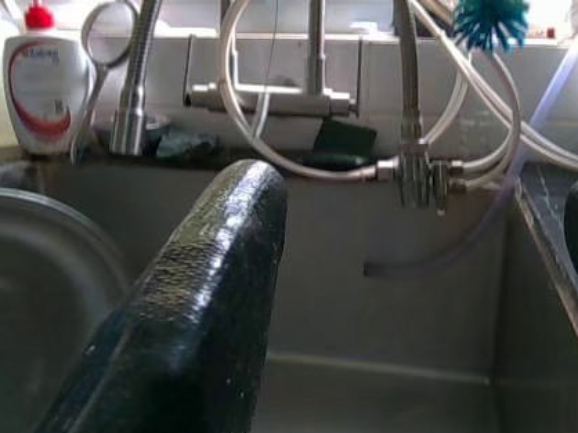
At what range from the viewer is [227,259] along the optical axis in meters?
0.068

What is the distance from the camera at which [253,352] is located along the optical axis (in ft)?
0.246

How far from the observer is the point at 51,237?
1.255 feet

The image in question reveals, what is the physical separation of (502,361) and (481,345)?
90mm

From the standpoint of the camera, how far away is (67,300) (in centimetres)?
38.4

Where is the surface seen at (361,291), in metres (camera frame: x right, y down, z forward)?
(0.080, 0.080, 0.606)

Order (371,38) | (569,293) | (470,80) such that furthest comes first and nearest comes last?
1. (371,38)
2. (470,80)
3. (569,293)

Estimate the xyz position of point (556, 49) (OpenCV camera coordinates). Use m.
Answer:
(0.263, -0.164, 0.508)

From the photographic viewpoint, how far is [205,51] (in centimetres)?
61.4

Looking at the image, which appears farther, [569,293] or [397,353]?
[397,353]

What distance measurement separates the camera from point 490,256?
543 millimetres

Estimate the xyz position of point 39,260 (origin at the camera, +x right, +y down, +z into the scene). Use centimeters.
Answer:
(-16.1, 2.8, 38.1)

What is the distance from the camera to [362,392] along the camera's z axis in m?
0.601

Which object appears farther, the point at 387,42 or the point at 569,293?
the point at 387,42

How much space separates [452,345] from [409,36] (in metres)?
0.343

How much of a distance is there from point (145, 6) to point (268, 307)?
39.2 centimetres

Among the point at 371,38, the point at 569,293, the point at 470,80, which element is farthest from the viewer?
the point at 371,38

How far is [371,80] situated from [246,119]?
0.137 metres

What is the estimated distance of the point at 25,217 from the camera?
37.7cm

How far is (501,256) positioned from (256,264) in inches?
19.66

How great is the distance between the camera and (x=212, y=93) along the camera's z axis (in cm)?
58.7

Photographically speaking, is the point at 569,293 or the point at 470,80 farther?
the point at 470,80

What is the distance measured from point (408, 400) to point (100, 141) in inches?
17.26
